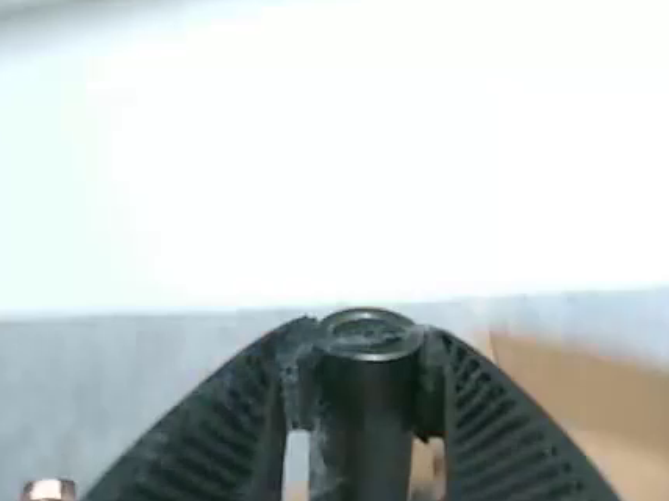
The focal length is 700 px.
From the camera, the box seen at [652, 433] is more distant than pixel [219, 408] by 218 mm.
Comparing how far pixel [2, 66] and the black sleeve seen at [361, 423] are from the camera, the farther is pixel [2, 66].
The estimated depth of pixel [118, 89] from the camera is 539 mm.
Looking through the camera, pixel [321, 17] is about 477 mm away.
Pixel [182, 347] is at a depth of 513 mm.
In camera coordinates, pixel [135, 316] has a depth of 579 mm.
The vector from the box seen at [652, 433] to the black sleeve seen at [361, 423] has a length of 256 mm.
